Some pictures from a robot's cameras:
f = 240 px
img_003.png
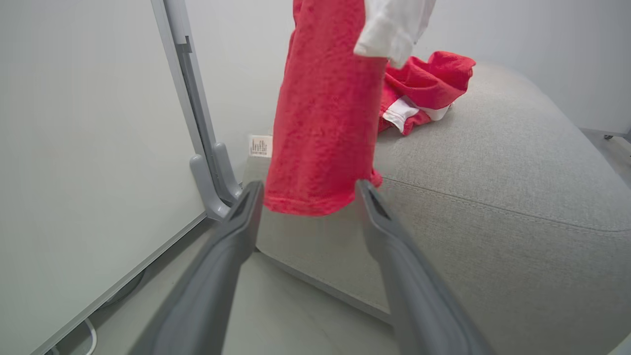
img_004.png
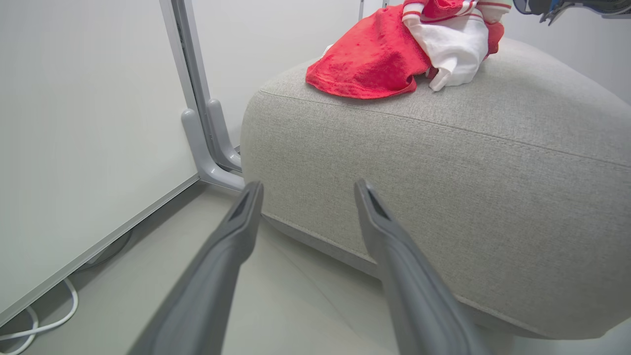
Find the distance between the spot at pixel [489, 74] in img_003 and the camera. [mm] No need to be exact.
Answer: approximately 683 millimetres
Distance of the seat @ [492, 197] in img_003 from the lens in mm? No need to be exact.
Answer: approximately 261 millimetres
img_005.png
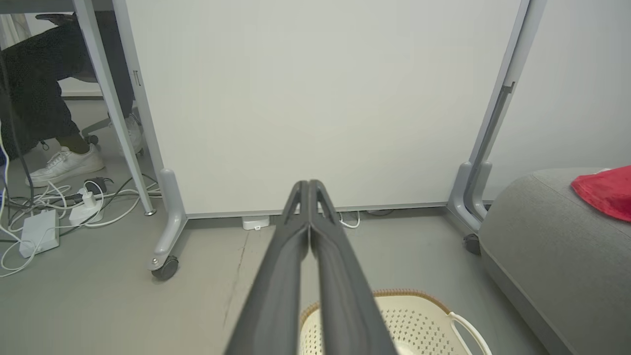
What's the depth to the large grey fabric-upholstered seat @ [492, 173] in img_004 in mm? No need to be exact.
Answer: approximately 234 millimetres
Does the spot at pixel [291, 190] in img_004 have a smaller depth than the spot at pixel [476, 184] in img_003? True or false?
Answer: false
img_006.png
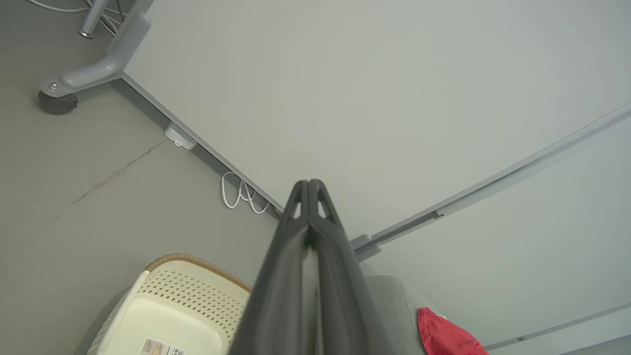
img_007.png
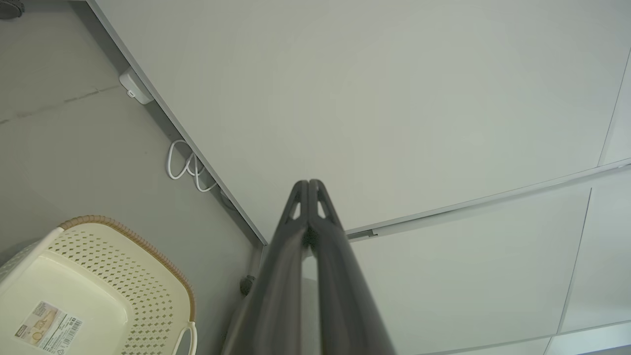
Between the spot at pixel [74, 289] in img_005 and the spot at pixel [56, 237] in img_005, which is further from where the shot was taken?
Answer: the spot at pixel [56, 237] in img_005
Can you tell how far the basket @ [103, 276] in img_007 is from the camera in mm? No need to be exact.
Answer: approximately 442 millimetres
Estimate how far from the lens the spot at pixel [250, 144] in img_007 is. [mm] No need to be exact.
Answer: approximately 730 millimetres
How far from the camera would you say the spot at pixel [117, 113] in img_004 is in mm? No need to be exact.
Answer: approximately 415 millimetres
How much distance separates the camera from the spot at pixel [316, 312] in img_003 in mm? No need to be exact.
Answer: approximately 502 millimetres
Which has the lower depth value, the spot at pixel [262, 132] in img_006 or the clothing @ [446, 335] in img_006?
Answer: the clothing @ [446, 335] in img_006
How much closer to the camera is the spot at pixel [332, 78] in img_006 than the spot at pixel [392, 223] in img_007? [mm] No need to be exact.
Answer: 279 millimetres
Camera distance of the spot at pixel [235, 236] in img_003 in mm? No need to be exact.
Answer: approximately 77 millimetres
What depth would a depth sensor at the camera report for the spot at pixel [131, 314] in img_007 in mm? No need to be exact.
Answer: approximately 472 millimetres
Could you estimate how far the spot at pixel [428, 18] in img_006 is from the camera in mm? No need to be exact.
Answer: approximately 545 millimetres
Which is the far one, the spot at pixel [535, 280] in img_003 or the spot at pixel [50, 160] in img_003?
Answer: the spot at pixel [50, 160] in img_003
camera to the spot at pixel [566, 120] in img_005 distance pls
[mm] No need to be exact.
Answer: approximately 772 millimetres
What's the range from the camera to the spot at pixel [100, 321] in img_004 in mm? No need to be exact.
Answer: approximately 395 millimetres
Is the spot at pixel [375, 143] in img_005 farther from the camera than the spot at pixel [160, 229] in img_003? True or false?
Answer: true
